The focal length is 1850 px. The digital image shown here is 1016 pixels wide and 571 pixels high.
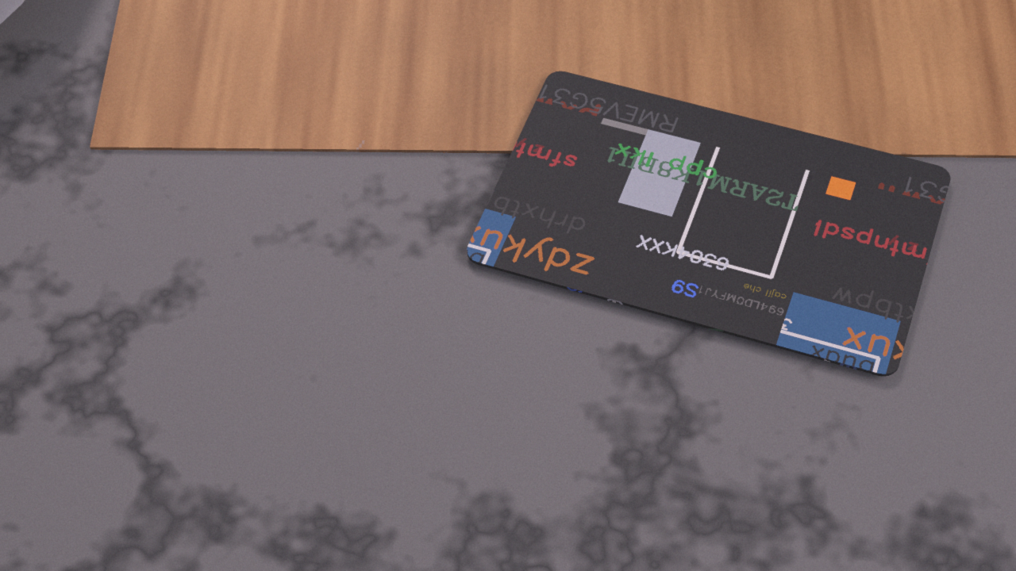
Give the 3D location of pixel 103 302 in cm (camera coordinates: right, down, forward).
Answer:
(-7.8, 0.3, 35.7)

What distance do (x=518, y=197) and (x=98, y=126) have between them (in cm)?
9.0

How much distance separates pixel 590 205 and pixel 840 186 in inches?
1.99

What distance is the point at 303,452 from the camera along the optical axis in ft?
1.104

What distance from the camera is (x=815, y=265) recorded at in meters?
0.359

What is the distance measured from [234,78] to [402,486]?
10.7 centimetres

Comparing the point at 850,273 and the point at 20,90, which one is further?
the point at 20,90

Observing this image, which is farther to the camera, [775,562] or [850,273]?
[850,273]

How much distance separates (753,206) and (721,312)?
0.090 ft

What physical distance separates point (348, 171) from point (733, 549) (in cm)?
11.3

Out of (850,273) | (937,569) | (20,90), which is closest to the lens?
(937,569)

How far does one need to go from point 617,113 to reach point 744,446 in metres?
0.083

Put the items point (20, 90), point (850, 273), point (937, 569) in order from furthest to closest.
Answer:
point (20, 90) → point (850, 273) → point (937, 569)

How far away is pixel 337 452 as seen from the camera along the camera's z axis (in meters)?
0.337

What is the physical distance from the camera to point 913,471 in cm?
33.3

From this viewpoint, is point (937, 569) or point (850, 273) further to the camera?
point (850, 273)

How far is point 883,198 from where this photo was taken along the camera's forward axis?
0.369 meters

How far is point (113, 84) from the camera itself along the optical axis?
1.283 ft

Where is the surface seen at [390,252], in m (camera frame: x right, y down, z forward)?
(-0.023, -0.007, 0.364)

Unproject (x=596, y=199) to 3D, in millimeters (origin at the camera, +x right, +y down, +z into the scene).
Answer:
(18, -17, 370)

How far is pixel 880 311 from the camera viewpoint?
35.2cm

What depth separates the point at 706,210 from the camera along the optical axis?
368 mm

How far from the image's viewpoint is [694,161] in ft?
1.232
